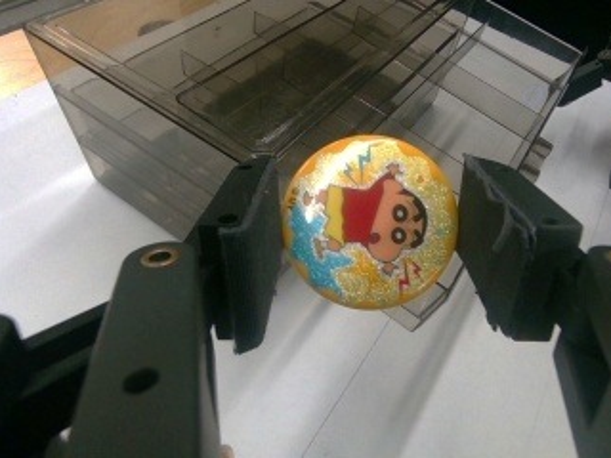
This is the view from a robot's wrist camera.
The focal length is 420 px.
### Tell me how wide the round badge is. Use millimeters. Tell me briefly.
Somewhere near 39 mm.

